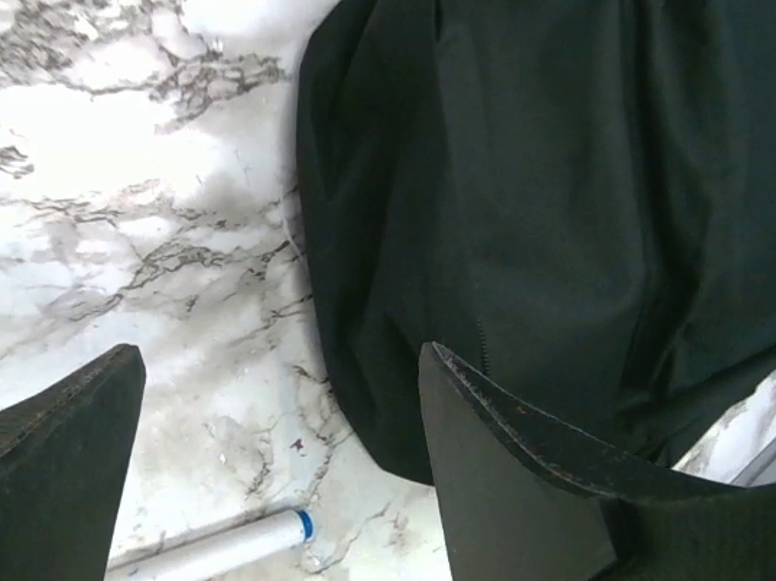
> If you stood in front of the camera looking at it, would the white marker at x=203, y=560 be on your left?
no
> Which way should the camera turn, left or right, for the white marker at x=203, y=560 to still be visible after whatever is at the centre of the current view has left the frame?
left
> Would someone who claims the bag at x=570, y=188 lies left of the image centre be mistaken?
yes
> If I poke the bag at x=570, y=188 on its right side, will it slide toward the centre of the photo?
yes
